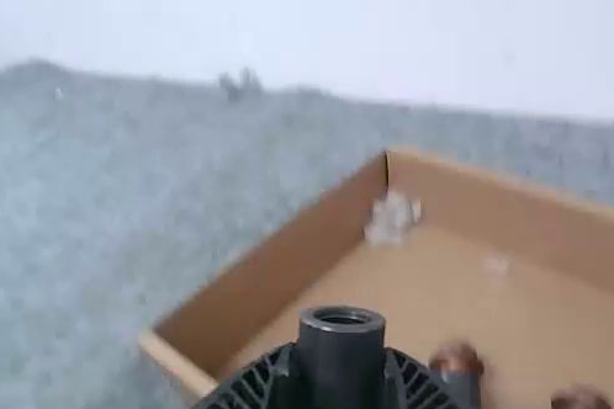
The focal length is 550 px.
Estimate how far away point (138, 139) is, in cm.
42.3
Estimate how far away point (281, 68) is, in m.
0.448
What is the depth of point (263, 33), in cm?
43.4
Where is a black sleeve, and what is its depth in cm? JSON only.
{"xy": [338, 397], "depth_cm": 11.0}
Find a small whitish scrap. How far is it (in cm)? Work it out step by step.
Location: (392, 214)
Endpoints: (381, 244), (405, 193)
Span in pixels = sqrt((405 - 381)^2 + (244 - 193)^2) = 56 px
Actual span ≈ 2.9 cm
Depth = focal length * actual span / span in pixels = 550 * 2.9 / 56 = 28.5 cm
